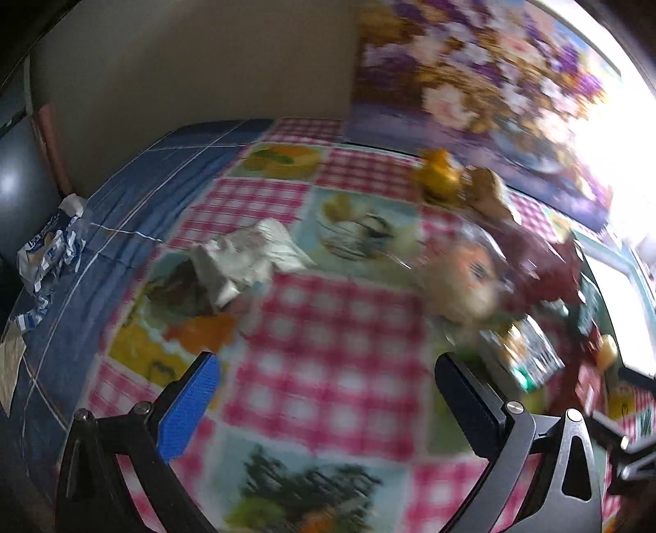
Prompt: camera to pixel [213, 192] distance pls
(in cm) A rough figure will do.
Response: 27cm

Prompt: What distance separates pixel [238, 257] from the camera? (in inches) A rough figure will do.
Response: 7in

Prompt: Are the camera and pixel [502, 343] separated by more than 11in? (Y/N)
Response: N

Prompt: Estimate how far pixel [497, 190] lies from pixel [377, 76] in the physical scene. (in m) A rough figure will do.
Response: 0.24m

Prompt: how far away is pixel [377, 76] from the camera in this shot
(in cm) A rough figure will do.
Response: 28cm

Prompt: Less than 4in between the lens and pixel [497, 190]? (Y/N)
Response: N

